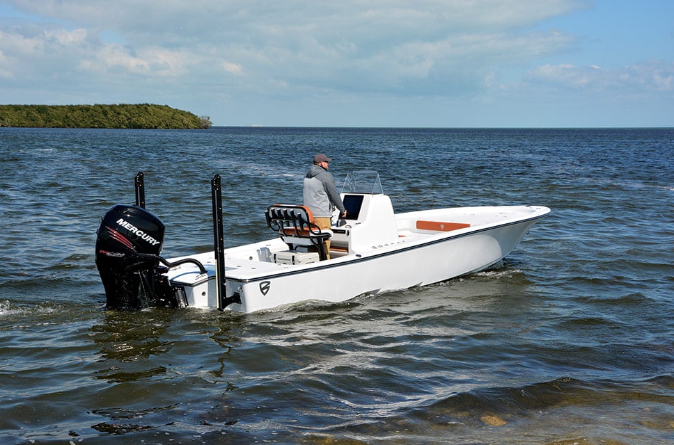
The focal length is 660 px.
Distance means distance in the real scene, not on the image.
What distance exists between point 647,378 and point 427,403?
2.43m

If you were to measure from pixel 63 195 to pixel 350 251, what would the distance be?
1383 centimetres

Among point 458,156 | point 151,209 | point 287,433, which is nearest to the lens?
point 287,433

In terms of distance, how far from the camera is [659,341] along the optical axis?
7.84 metres

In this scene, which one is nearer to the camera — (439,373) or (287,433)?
(287,433)

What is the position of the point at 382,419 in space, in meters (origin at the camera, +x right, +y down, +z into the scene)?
(0.38, 1.65, 5.51)

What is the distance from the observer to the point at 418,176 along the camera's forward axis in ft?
97.0

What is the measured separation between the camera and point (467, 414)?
18.8 ft

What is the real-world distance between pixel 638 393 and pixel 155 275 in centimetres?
542

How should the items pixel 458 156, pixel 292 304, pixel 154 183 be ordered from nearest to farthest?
pixel 292 304 → pixel 154 183 → pixel 458 156

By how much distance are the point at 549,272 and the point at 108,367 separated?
7.69 meters

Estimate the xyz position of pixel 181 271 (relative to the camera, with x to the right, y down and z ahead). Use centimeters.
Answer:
(-202, 64, 854)

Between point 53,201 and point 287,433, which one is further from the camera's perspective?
point 53,201

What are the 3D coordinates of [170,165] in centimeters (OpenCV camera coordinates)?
(-877, -303, 3480)

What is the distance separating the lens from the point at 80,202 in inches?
740

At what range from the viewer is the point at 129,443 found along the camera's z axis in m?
4.97

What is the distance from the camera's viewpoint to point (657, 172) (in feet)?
108

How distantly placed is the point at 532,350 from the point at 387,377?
1981mm

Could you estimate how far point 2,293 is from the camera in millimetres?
9114

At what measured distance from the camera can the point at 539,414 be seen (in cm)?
578

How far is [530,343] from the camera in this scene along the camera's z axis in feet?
25.5

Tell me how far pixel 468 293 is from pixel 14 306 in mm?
6320

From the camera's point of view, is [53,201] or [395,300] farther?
[53,201]
